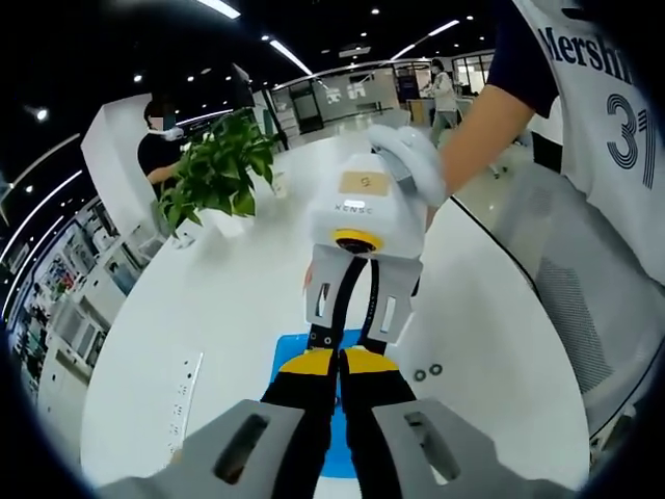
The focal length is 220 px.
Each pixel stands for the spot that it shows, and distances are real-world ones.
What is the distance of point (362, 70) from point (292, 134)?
9.188 feet

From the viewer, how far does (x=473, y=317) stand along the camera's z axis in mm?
250

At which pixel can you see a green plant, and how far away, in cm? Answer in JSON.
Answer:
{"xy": [218, 172], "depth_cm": 43.6}

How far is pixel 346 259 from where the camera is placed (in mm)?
165

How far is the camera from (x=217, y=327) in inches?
14.00

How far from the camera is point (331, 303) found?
0.535 feet

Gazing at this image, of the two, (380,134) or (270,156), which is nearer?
(380,134)

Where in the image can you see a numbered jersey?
(582, 125)

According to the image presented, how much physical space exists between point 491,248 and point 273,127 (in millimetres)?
1753

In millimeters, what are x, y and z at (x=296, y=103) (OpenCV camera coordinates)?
(-1118, -4179, 5137)

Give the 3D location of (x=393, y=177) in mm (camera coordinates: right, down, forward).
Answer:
(30, -39, 109)

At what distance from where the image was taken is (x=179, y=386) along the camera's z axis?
26.0 cm

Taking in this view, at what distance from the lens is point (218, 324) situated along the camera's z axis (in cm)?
36.2

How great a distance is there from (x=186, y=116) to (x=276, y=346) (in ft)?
19.750

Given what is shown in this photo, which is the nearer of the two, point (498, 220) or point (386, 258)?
point (386, 258)

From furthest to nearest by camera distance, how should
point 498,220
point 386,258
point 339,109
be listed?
point 339,109 → point 498,220 → point 386,258

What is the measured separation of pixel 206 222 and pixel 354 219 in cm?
91.8

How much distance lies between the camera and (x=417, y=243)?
0.396 ft

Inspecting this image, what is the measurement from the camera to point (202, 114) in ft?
12.892
